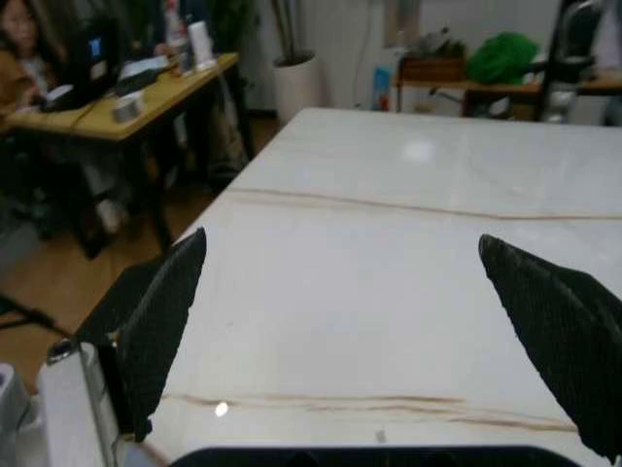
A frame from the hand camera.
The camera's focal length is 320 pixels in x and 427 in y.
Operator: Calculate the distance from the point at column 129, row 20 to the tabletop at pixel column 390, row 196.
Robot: Around 8.3 ft
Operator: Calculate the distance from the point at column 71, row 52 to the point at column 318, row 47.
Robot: Around 5.5 ft
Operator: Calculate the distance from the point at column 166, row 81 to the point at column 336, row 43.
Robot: Around 4.6 ft
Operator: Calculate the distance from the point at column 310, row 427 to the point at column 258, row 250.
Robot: Around 0.9 ft
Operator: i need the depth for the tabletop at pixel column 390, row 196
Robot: Around 2.1 ft
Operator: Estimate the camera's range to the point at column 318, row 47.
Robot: Around 8.3 ft
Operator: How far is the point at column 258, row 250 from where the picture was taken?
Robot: Around 2.0 ft
